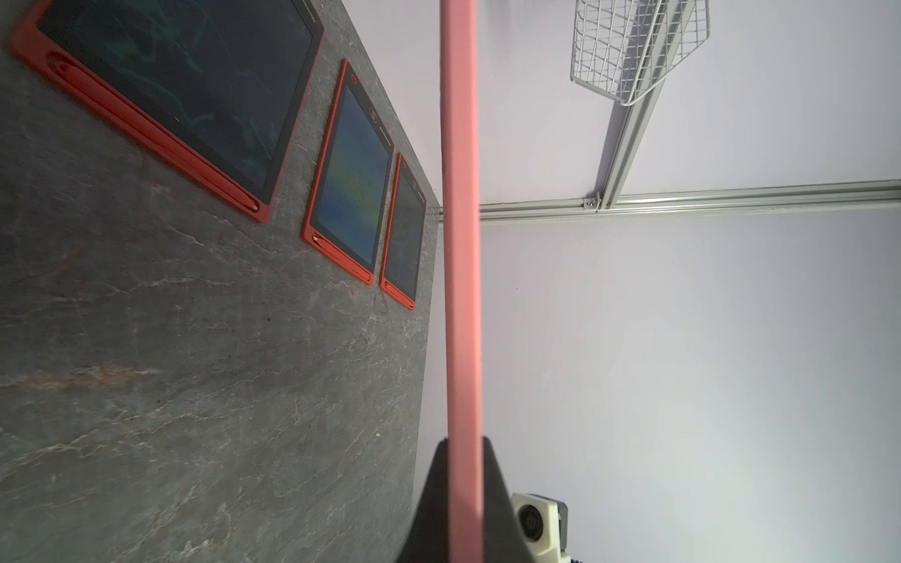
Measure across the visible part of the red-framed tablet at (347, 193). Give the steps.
True size ~ 22.4 cm
Endpoints: (337, 263), (363, 87)
Apparent size = sqrt((363 - 337)**2 + (263 - 87)**2) = 178 px
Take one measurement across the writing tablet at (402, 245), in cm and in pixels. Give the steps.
True size ~ 22.7 cm
Endpoints: (397, 299), (411, 171)
Apparent size = sqrt((411 - 397)**2 + (299 - 171)**2) = 129 px
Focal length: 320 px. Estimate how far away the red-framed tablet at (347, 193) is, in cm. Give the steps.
Depth = focal length * true size / apparent size = 320 * 22.4 / 178 = 40.3 cm
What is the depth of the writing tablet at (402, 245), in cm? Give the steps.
Depth = focal length * true size / apparent size = 320 * 22.7 / 129 = 56.3 cm
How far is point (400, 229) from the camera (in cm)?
53.1
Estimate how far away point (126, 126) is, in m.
0.172
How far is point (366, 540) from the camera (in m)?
0.426
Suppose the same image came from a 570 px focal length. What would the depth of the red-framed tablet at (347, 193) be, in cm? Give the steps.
Depth = focal length * true size / apparent size = 570 * 22.4 / 178 = 71.7 cm
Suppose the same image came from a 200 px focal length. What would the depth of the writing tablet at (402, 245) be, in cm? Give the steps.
Depth = focal length * true size / apparent size = 200 * 22.7 / 129 = 35.2 cm
